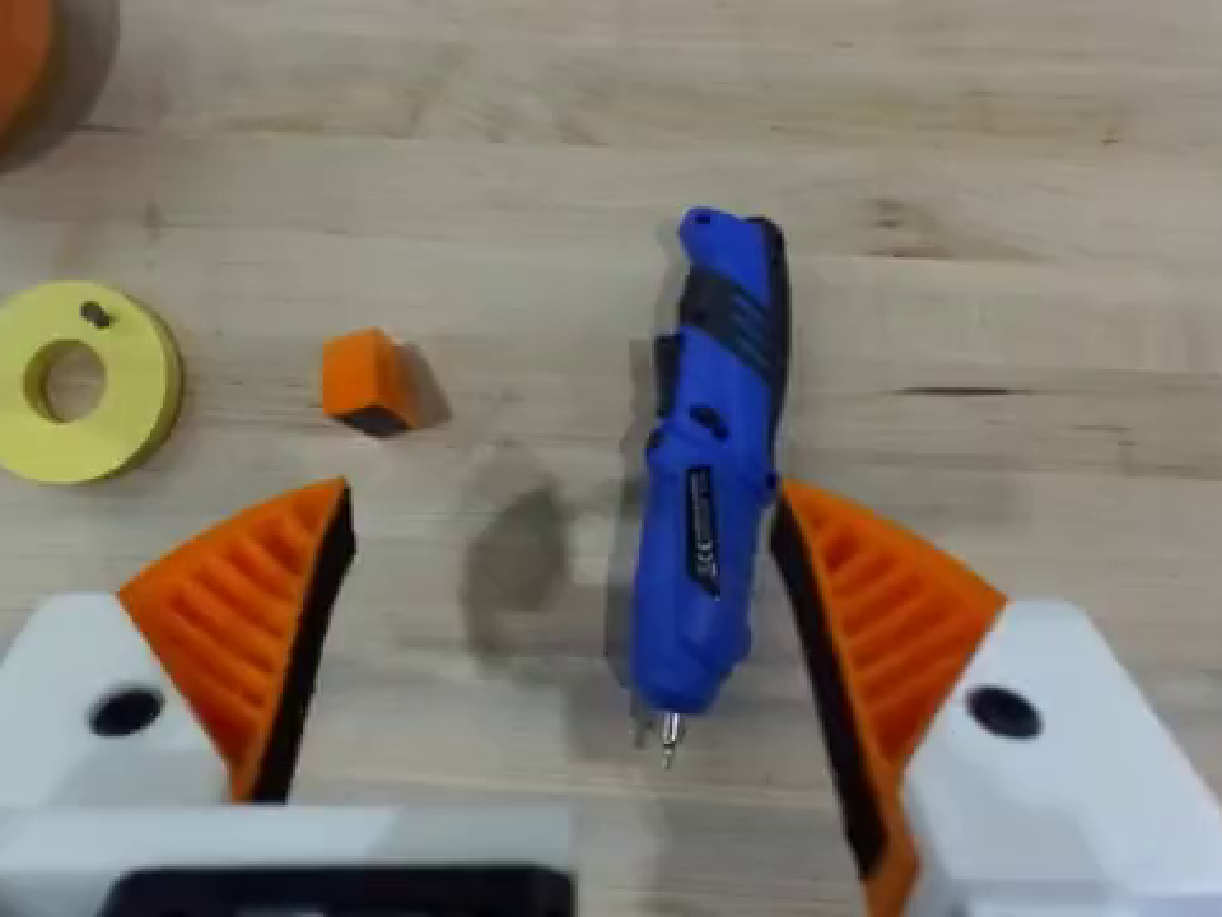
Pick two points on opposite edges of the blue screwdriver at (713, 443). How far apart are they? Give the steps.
Physical size ≈ 20.4 cm
Edges: (691, 713), (733, 219)
Size in the image = √((733 − 691)² + (713 − 219)²) = 496 px
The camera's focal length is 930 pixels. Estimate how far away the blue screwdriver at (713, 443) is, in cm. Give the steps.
Distance from the camera = focal length × physical size ÷ size in the image = 930 × 20.4 ÷ 496 = 38.2 cm
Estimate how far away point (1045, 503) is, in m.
0.41
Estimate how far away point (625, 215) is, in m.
0.43
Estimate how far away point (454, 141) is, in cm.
43.2
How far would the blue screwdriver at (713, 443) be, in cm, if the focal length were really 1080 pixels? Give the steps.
Distance from the camera = focal length × physical size ÷ size in the image = 1080 × 20.4 ÷ 496 = 44.4 cm
